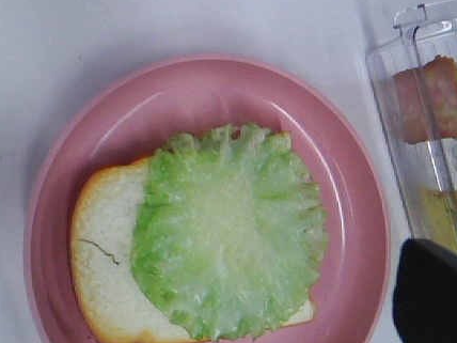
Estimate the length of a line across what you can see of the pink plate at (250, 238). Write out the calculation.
Real span ~ 20.5 cm
Opposite edges: (27, 238), (388, 238)
Span in pixels = 388 - 27 = 361 px
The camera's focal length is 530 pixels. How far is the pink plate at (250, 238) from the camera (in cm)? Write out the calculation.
Distance from the camera = focal length * real span / span in pixels = 530 * 20.5 / 361 = 30.1 cm
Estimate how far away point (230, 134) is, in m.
0.292
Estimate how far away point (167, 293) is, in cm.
27.4
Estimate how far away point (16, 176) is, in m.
0.284
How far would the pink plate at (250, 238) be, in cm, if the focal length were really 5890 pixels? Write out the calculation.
Distance from the camera = focal length * real span / span in pixels = 5890 * 20.5 / 361 = 334.5 cm
